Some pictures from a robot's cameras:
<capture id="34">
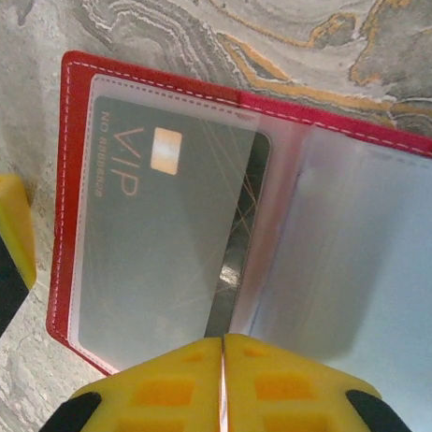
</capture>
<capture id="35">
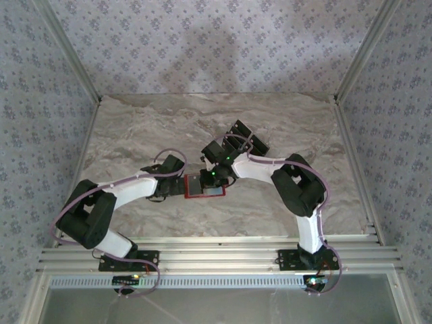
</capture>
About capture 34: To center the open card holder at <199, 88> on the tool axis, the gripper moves 6 mm to the left and 61 mm up.
